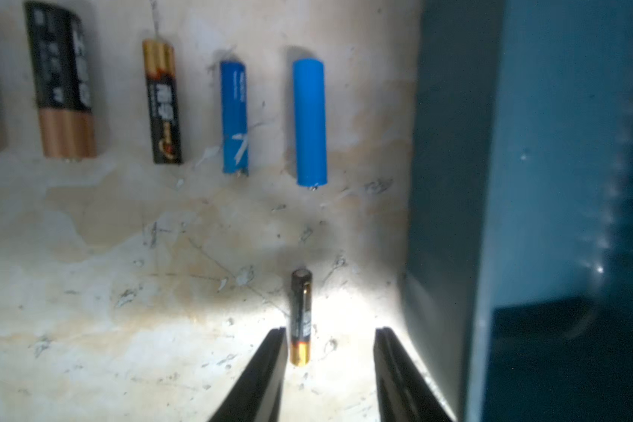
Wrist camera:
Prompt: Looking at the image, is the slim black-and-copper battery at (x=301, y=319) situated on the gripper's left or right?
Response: left

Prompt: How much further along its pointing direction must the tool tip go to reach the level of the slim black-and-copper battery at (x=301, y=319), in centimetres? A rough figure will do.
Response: 2

